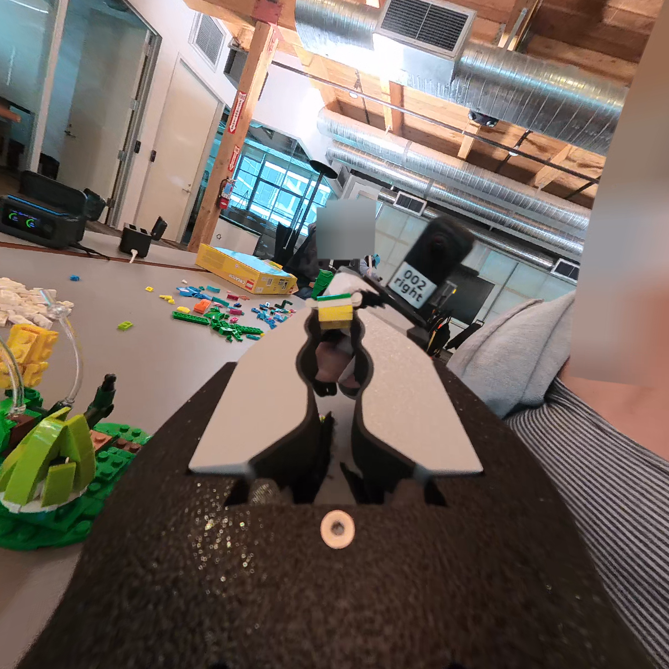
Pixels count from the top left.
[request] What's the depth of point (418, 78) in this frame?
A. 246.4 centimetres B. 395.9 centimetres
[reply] A
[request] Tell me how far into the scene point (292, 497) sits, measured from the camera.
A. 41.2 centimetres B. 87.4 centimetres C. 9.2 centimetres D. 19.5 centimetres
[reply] D
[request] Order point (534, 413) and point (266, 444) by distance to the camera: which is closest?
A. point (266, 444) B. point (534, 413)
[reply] A
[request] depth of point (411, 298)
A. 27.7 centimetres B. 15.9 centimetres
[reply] A
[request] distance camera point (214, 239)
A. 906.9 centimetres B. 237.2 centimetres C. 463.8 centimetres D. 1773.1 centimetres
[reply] C
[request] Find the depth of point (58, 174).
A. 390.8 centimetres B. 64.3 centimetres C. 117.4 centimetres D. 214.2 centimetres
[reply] A
